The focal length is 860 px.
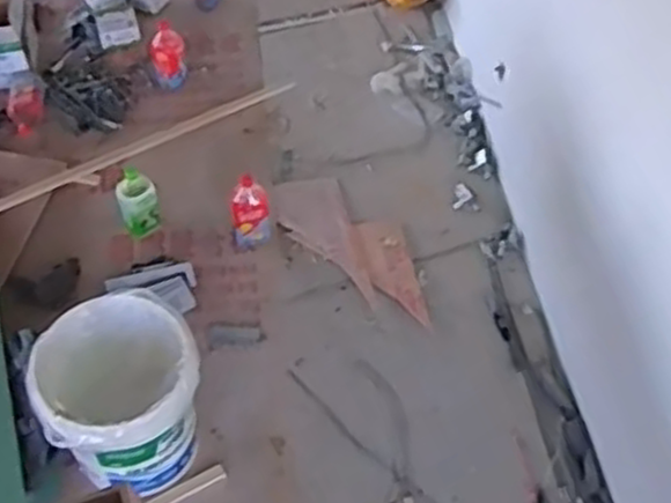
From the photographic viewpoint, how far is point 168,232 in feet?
7.565

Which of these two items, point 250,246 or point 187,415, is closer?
point 187,415

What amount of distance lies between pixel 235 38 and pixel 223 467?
4.961 ft

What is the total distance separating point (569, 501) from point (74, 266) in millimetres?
1712

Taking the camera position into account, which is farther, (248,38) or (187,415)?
(248,38)

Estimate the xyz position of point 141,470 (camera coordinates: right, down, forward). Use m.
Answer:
(-0.400, 0.452, 1.747)

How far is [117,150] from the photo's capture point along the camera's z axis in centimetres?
248.0

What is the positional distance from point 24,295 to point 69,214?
11.06 inches

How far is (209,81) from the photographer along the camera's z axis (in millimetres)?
2683

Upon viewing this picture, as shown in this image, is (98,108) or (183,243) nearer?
(183,243)

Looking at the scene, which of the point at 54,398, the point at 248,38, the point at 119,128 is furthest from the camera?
the point at 248,38

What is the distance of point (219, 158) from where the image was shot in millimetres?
2508

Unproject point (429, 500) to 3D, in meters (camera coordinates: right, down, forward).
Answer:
(0.306, 0.811, 2.810)

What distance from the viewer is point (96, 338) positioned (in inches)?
65.16

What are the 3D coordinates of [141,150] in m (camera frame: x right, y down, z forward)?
(-0.563, -0.292, 2.478)

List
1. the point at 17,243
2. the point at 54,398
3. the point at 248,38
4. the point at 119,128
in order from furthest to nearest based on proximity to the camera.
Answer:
the point at 248,38
the point at 119,128
the point at 17,243
the point at 54,398

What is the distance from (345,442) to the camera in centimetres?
257.1

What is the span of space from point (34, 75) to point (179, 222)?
2.405 feet

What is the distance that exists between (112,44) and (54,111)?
35.3cm

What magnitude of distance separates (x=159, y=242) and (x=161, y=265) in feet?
0.339

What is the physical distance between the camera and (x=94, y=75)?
268.7 cm

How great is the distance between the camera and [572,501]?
2773 millimetres

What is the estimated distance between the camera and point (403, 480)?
2869 mm
